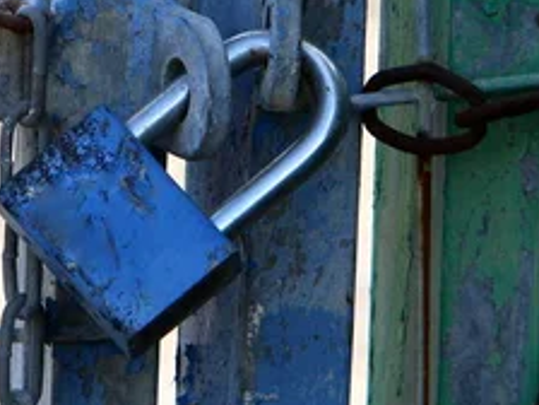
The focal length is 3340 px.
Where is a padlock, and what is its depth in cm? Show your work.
Position in the image: (147, 210)
Endpoints: (51, 271), (342, 85)
Size in pixels = sqrt((342 - 51)^2 + (271 - 85)^2) = 345 px
Physical size: about 11.3 cm
Distance from the camera = focal length * physical size / size in pixels = 3340 * 11.3 / 345 = 109.4 cm
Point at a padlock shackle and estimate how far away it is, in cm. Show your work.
Position in the image: (292, 155)
Endpoints: (145, 143), (350, 109)
Size in pixels = sqrt((350 - 145)^2 + (143 - 109)^2) = 208 px
Physical size: about 7.0 cm
Distance from the camera = focal length * physical size / size in pixels = 3340 * 7.0 / 208 = 112.4 cm
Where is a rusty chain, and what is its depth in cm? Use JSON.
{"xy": [20, 304], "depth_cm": 113.7}
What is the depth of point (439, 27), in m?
1.194
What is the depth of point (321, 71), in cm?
112.7
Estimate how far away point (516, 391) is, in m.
1.219
